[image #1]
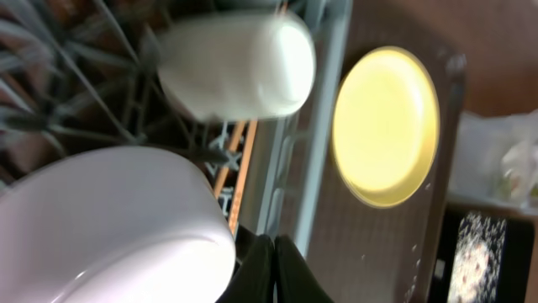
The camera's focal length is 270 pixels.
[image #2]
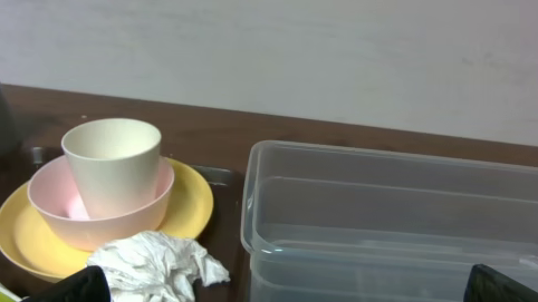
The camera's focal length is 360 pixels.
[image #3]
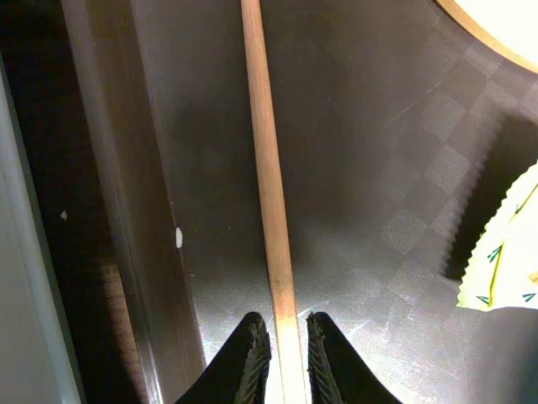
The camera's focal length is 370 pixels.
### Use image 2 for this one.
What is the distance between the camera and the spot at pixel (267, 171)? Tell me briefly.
The spot at pixel (267, 171) sits about 31.2 cm away.

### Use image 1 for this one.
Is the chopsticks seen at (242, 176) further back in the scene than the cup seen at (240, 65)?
yep

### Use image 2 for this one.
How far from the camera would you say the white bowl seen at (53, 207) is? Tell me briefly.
About 30.2 cm.

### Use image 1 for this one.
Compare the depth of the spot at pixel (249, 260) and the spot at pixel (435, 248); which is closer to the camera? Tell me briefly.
Should be the spot at pixel (249, 260).

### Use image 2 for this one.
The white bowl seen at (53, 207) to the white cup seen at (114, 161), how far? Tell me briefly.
Around 7.6 cm, point to point.

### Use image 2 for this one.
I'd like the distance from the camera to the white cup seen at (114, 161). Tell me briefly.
Depth: 27.7 cm.

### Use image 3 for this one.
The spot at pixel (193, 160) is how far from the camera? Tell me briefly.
Depth: 11.6 cm.

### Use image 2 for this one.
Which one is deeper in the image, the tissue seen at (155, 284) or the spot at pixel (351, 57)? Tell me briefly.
Farther: the spot at pixel (351, 57)

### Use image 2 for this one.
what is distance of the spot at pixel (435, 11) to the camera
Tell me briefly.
That's 52.6 cm.

